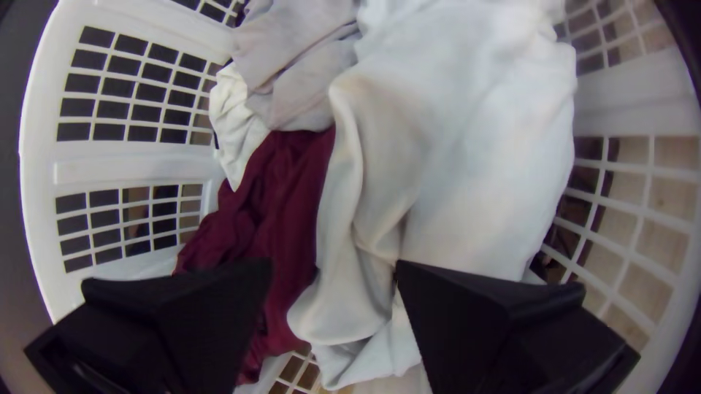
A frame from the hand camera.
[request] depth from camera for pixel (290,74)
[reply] 20.1 centimetres
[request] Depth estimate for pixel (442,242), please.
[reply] 11.1 centimetres
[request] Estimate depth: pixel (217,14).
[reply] 19.8 centimetres
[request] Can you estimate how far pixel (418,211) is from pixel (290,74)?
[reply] 16.5 centimetres
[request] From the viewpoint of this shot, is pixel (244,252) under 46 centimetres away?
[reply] Yep
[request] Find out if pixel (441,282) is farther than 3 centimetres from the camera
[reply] Yep
